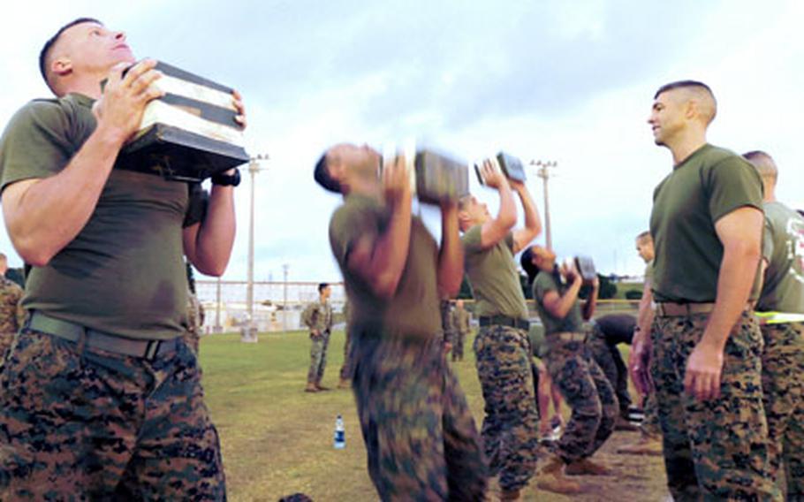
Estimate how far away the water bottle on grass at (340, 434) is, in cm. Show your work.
Endpoints: (339, 414), (339, 449)
True size ≈ 37.2 cm
Apparent size = 449 − 414 = 35 px
Focal length ≈ 630 px
Depth = focal length × true size / apparent size = 630 × 37.2 / 35 = 669.6 cm
